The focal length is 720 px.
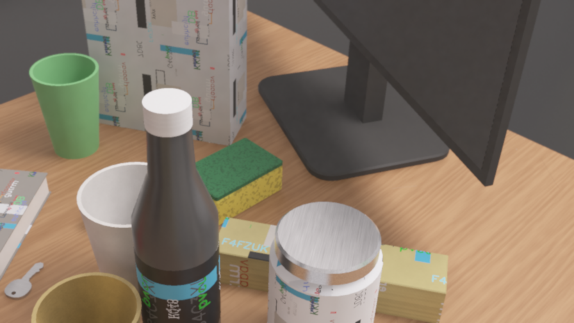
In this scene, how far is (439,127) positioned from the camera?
2.156 feet

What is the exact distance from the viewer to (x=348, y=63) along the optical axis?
85.1cm

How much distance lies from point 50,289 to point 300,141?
0.36 meters

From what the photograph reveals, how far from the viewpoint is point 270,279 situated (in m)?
0.53

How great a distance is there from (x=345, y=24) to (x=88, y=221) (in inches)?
15.72

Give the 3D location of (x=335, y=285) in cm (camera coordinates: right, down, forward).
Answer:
(3.3, 8.5, 49.4)

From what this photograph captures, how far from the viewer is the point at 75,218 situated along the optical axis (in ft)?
2.31

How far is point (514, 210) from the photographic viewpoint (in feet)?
2.42

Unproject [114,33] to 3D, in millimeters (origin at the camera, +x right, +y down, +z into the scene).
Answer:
(-181, -135, 763)

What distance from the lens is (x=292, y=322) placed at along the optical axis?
519 millimetres

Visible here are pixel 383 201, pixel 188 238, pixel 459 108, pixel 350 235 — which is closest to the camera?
pixel 188 238

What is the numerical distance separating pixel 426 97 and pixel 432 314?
19.8 centimetres

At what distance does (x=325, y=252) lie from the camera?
1.635 ft

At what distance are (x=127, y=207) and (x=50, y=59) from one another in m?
0.24

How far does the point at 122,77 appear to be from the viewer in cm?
79.3

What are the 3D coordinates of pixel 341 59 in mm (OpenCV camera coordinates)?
(75, -140, 990)

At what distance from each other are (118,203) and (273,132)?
0.27m

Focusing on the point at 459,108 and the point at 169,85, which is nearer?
the point at 459,108

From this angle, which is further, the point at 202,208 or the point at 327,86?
the point at 327,86

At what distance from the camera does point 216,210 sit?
1.649 feet

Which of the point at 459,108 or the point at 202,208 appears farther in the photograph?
the point at 459,108

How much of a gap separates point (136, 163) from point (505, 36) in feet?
1.01

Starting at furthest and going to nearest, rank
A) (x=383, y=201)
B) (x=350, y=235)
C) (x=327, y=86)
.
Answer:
(x=327, y=86)
(x=383, y=201)
(x=350, y=235)
